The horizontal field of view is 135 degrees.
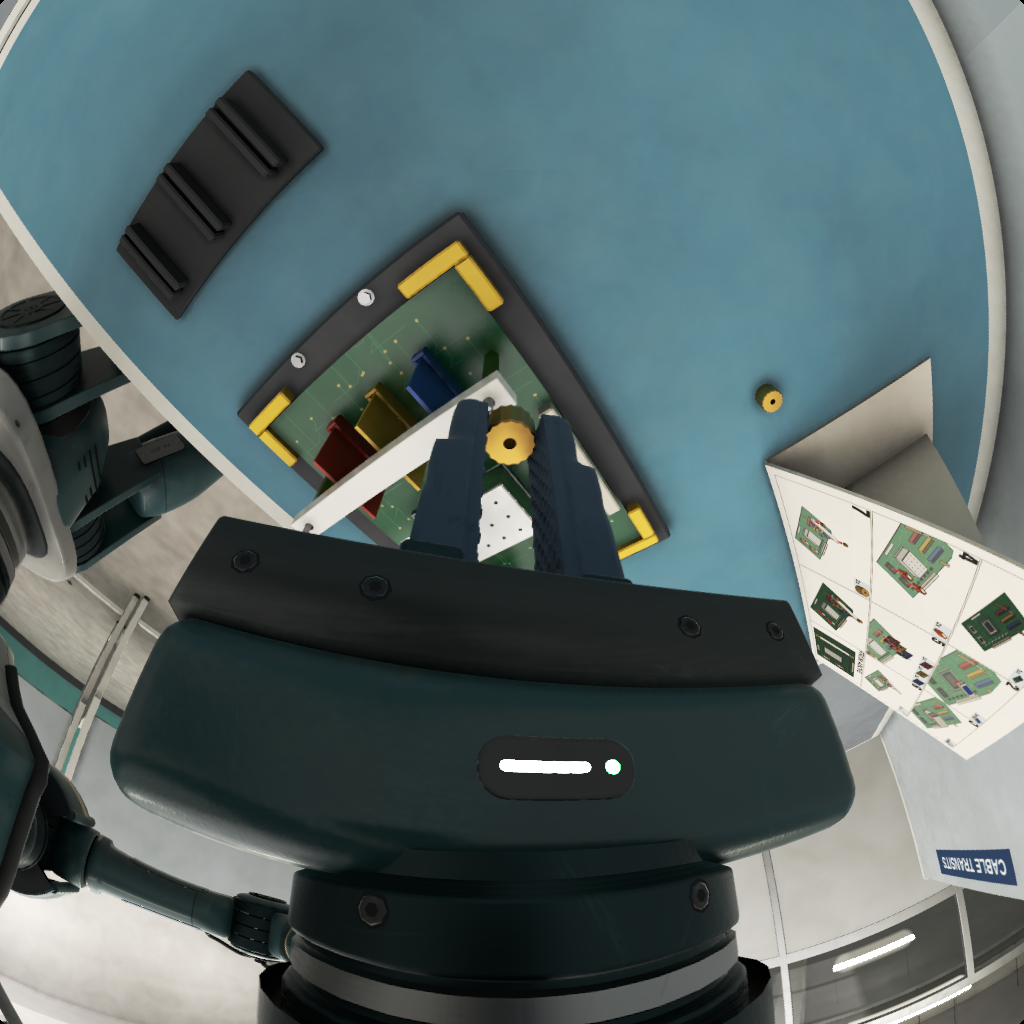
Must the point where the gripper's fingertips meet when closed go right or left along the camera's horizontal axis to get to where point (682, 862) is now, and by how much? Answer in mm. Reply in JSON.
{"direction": "right", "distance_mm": 20}

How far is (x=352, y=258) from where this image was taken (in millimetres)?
207

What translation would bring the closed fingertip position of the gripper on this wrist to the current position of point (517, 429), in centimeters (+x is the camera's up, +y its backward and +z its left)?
(-0.1, 1.1, -0.3)

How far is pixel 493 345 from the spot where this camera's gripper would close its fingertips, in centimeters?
10.4

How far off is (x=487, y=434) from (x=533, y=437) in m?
0.015

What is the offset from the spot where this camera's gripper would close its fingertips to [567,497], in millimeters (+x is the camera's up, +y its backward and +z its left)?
(-24, 41, -15)

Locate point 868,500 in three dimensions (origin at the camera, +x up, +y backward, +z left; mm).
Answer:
(8, -219, -235)

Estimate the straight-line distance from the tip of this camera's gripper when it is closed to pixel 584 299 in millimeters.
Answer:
130

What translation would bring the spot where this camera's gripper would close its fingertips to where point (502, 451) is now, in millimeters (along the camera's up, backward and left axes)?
(-8, 6, 2)

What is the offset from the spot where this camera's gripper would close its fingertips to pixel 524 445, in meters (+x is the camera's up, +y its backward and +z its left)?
(-0.006, 0.007, -0.005)

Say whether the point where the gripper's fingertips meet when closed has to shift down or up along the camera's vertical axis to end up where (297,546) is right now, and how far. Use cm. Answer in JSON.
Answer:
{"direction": "down", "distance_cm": 3.3}

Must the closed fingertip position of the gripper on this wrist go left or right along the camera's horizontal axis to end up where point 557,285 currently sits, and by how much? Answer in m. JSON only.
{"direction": "right", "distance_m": 0.027}

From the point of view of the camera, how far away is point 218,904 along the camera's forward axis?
0.871 feet

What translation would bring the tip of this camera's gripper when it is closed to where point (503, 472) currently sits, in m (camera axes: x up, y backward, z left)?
(-0.003, -0.126, 0.004)

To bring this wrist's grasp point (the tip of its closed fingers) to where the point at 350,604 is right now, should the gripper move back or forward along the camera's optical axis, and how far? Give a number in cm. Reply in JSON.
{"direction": "back", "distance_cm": 9.4}

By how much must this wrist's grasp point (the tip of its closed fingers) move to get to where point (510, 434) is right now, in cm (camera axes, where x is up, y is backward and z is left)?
(-0.3, 1.0, -0.1)

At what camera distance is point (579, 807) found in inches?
1.60

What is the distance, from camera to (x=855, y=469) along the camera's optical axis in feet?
0.991

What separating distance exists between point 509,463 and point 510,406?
1.9 cm
